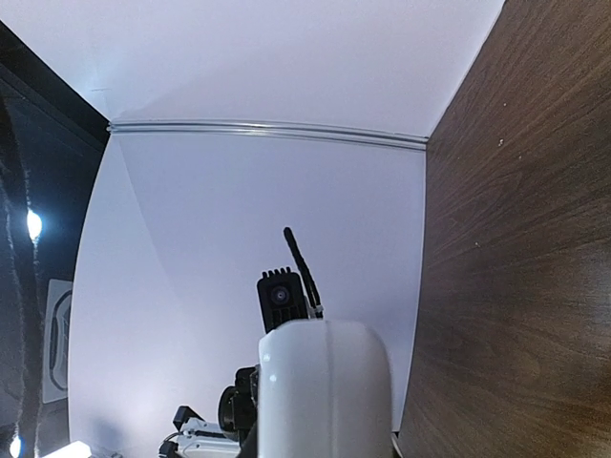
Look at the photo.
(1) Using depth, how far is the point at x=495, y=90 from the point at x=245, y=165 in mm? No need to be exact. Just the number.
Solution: 615
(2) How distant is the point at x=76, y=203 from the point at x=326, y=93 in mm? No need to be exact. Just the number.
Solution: 2363
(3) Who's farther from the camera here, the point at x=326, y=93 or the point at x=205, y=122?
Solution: point at x=205, y=122
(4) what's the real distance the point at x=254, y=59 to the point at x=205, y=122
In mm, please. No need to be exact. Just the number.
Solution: 317
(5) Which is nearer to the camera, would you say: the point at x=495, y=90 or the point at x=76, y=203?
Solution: point at x=495, y=90
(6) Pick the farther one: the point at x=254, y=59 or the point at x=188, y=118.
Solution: point at x=188, y=118
